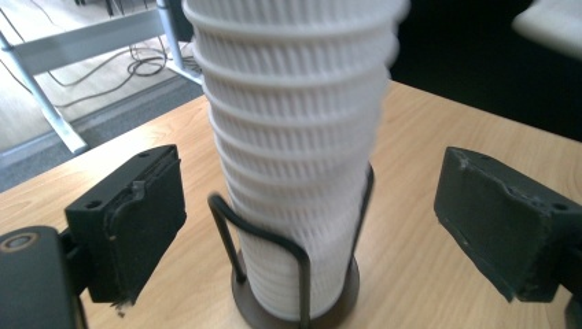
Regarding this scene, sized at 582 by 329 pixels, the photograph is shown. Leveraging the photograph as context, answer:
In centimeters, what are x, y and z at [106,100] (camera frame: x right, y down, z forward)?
(-105.4, -36.4, 169.8)

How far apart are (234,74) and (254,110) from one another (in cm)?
1.4

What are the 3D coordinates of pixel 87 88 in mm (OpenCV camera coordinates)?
(-1239, -462, 1804)

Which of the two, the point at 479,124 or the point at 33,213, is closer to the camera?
the point at 33,213

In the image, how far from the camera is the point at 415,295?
24.7 cm

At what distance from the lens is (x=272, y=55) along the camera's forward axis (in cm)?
9.3

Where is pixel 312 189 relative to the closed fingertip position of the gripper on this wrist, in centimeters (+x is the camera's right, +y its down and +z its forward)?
(-0.1, 0.4, 1.5)

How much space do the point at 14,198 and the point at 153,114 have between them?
1364 millimetres

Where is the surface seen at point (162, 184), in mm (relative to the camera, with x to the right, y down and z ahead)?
(-36, 6, 84)

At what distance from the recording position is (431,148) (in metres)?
0.387

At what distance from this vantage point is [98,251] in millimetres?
67

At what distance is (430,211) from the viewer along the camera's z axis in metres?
0.311

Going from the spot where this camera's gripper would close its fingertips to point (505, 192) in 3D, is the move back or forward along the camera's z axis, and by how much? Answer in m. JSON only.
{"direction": "back", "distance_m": 0.040}

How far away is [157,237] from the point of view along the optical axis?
8.2 cm

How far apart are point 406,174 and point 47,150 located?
1.631 meters

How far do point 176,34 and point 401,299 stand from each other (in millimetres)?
1951

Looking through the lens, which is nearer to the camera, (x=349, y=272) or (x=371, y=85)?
(x=371, y=85)

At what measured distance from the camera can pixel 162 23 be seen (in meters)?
1.736

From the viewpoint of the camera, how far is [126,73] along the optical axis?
1957 mm

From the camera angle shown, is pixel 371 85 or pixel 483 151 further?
pixel 483 151

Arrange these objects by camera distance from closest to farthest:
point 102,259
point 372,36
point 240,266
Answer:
point 102,259, point 372,36, point 240,266

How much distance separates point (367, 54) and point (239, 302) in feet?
0.701

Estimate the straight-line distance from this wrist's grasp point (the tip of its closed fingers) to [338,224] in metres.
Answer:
0.048

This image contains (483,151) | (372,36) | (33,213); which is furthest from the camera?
(483,151)

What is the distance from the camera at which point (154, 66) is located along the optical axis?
6.636 ft

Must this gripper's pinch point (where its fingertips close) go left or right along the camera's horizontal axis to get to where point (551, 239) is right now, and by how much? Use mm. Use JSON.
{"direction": "right", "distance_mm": 46}

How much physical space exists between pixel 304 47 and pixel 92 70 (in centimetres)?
238.1
